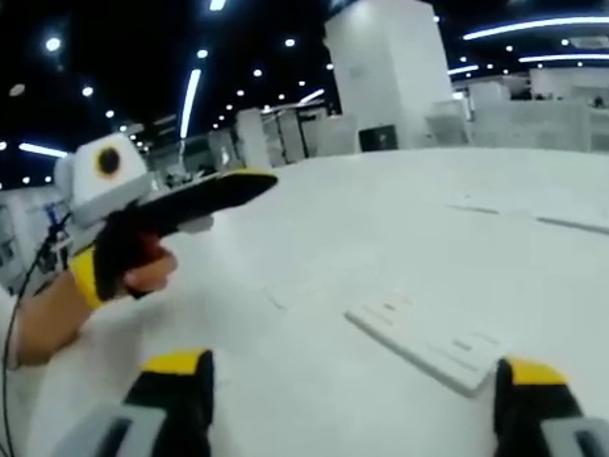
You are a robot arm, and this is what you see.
**What's the distance to pixel column 275, row 391 from the camera position in millimeters? A rough figure will do. Reply in plain English.**
That's 136 mm.

**How far away from the viewer does the flat white socket strip @ column 424, row 343 sit in millimeters? A rough figure will do. Reply in plain English.**
About 138 mm.

**Please report the distance between the lens and pixel column 476, row 360. Measure in millimeters. A rough figure will do. Reply in plain English.**
About 112 mm.

**Could you work out the distance between the flat white socket strip @ column 424, row 343 and pixel column 476, row 360 in millimeters? A rough figure will do. Reply in plain English.**
Estimated: 34 mm.

**Which object, pixel column 270, row 440 or pixel column 357, row 46, has more distance to the camera? Reply in plain English.**
I think pixel column 357, row 46.

**Can you tell if pixel column 354, row 194 is more than 1000 mm away from the camera? (Y/N)**
N.

**Checking: how far is pixel column 553, row 376 from my camera right now in millimeters? A rough figure will do. Reply in plain English.**
The camera is 56 mm from pixel column 553, row 376.

**How far into the scene is pixel column 386, row 123, counting from the camera in millimeters? A rough figure will do. Reply in plain English.**
Pixel column 386, row 123 sits about 2524 mm away.

